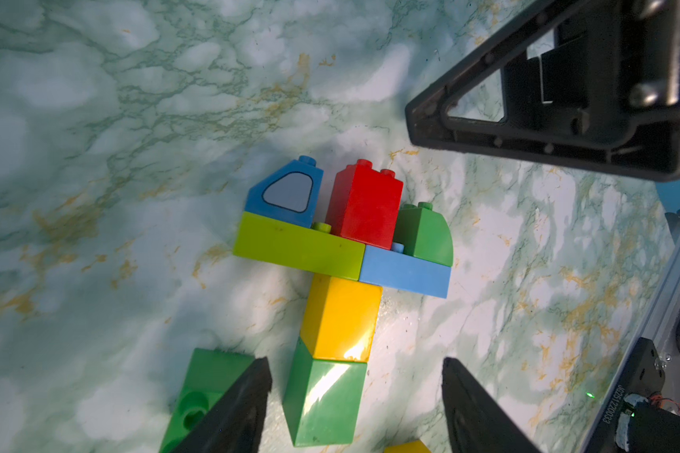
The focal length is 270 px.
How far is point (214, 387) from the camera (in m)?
0.109
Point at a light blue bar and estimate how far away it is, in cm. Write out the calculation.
Position in the image: (406, 272)
Edges: (402, 289), (409, 256)
Span in the image = √((409 - 402)² + (289 - 256)²) = 34 px
True span ≈ 1.9 cm
Depth = focal length × true span / span in the image = 270 × 1.9 / 34 = 15.1 cm
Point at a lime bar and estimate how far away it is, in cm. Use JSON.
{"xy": [296, 247], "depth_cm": 13.1}
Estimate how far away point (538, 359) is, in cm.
25.1
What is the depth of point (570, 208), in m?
0.276
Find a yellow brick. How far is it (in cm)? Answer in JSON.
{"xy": [340, 319], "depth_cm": 14.1}
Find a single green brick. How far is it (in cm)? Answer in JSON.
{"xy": [205, 393], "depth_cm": 10.4}
